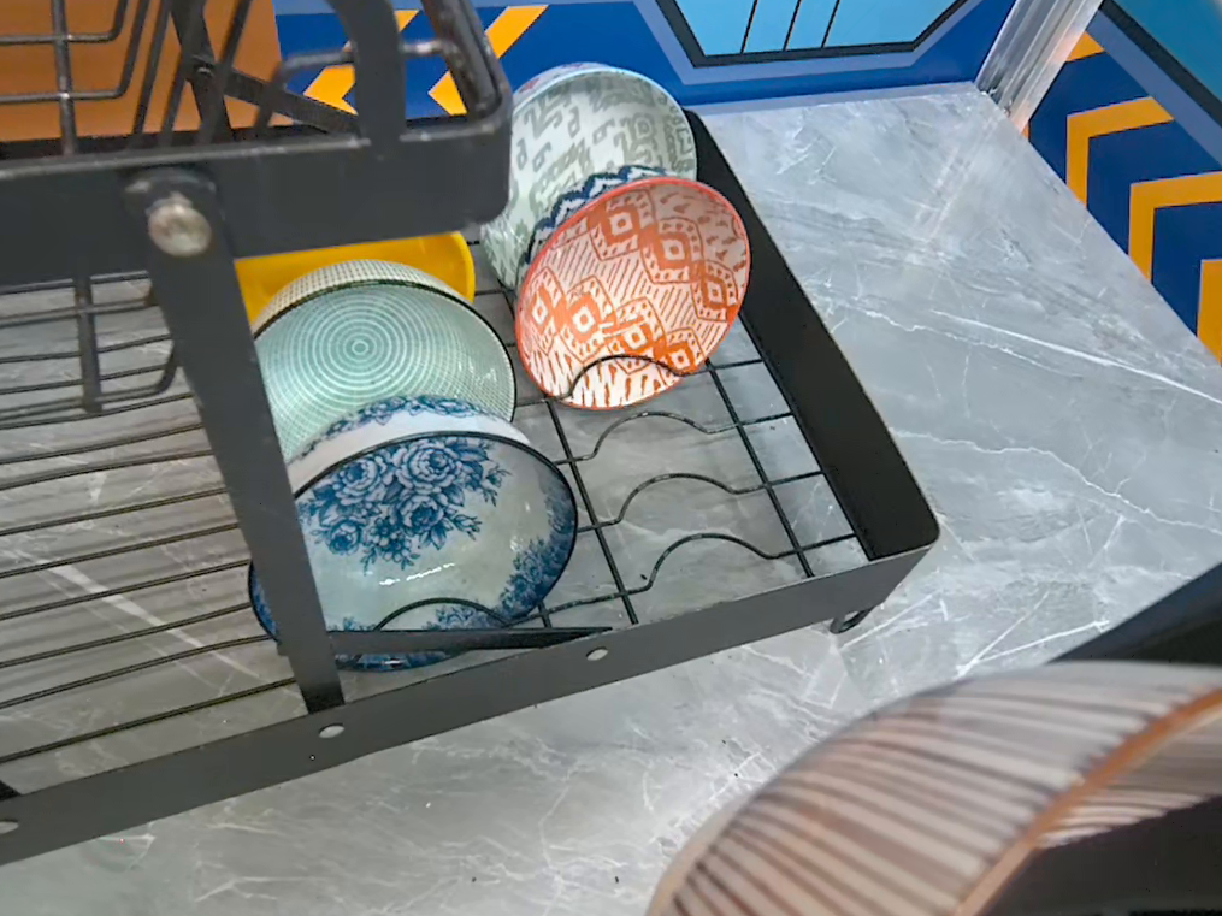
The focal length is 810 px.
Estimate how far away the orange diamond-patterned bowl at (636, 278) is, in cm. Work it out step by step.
True size: about 9.4 cm
Opposite edges: (568, 221), (699, 367)
Size in the image = sqrt((699 - 568)^2 + (367 - 221)^2) = 196 px
Distance = focal length * true size / size in the image = 810 * 9.4 / 196 = 38.8 cm
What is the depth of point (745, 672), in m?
0.376
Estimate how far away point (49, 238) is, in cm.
11.5
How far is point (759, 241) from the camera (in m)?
0.420
